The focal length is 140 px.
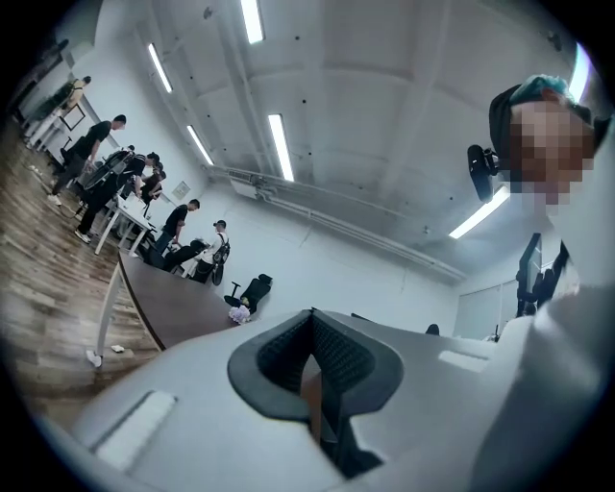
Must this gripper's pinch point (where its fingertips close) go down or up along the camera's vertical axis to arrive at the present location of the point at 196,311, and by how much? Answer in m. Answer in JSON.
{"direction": "down", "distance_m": 0.334}

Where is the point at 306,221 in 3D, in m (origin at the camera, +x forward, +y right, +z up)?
(3.735, -0.082, 0.490)

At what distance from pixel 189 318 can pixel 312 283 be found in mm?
2605

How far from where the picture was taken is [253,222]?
381.0 centimetres

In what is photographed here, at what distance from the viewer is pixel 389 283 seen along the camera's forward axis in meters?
2.843

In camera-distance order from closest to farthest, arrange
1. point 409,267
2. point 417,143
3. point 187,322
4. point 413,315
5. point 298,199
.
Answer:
1. point 187,322
2. point 417,143
3. point 413,315
4. point 409,267
5. point 298,199

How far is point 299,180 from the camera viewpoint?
369.6 centimetres

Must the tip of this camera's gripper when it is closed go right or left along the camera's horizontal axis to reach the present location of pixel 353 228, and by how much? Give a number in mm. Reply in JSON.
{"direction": "right", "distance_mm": 875}

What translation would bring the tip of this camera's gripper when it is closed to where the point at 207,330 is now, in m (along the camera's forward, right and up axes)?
(0.415, -0.480, -0.364)

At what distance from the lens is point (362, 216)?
11.790ft

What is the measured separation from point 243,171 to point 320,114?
7.233 feet

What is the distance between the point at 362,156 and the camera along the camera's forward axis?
247.0 centimetres

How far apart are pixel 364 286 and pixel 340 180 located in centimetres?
246.2

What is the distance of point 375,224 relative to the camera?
138.26 inches

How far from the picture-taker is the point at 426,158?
6.134 ft

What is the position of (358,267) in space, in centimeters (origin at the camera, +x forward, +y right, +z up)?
(307.2, 109.7, -60.6)

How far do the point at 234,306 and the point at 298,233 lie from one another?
6.989 feet

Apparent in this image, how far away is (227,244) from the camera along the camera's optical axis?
269.8cm

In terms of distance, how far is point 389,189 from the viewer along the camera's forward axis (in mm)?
2792

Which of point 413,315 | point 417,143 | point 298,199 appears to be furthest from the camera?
point 298,199

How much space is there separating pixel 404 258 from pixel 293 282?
2630 mm

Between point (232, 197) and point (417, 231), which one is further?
point (232, 197)

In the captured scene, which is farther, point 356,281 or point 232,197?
point 232,197

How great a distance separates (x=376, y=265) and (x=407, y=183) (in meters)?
1.873

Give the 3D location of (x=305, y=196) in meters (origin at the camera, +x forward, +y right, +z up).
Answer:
(3.870, -0.112, 1.202)

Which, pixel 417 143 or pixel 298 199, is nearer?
pixel 417 143

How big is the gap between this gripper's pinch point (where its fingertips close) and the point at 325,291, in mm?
2972
